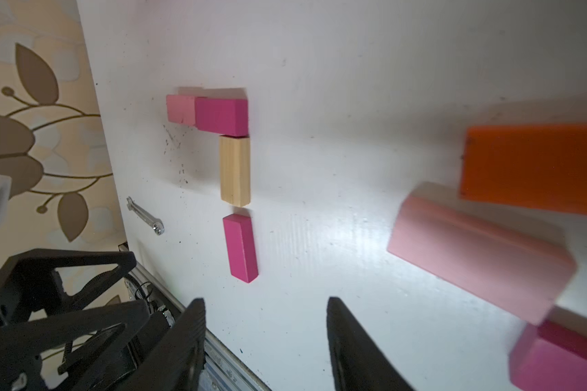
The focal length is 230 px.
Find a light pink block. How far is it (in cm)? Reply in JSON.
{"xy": [512, 269], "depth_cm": 9.5}
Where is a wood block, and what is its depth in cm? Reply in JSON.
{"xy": [235, 146], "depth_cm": 19.8}
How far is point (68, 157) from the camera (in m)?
0.549
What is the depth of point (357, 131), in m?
0.138
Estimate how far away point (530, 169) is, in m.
0.086
